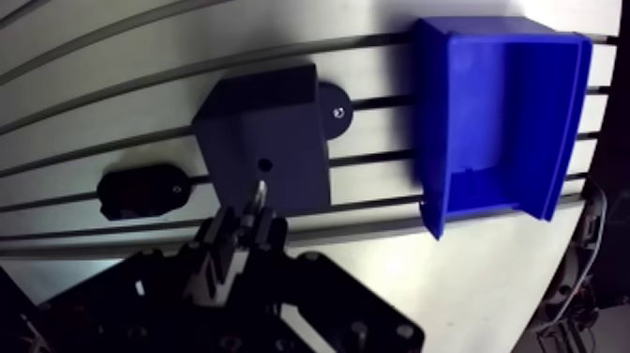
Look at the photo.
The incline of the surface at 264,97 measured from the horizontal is 87 degrees.
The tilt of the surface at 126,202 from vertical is 50 degrees.
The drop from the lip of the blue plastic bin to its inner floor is 0.07 meters.
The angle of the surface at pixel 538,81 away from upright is 6 degrees.
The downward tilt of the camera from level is 56 degrees.
